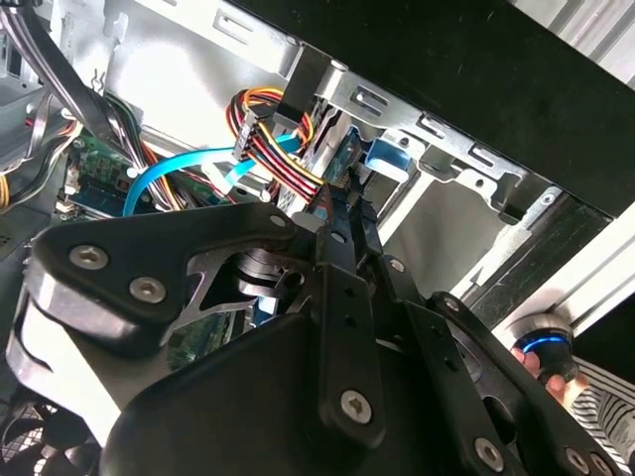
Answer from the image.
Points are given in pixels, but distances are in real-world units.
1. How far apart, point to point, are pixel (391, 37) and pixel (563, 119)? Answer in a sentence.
A straight line from pixel (391, 37) to pixel (563, 119) would be 2.4 in long.
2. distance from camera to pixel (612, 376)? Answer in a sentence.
Pixel (612, 376) lies at roughly 26.1 in from the camera.
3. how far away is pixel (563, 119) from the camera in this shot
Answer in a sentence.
The camera is separated from pixel (563, 119) by 4.9 in.
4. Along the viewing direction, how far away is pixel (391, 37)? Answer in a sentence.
Pixel (391, 37) sits 4.4 in from the camera.
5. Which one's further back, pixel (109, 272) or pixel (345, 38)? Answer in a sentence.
Of the two, pixel (109, 272) and pixel (345, 38), the farther is pixel (345, 38).
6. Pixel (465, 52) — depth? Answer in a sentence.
Along the camera's viewing axis, pixel (465, 52) is 4.5 in out.
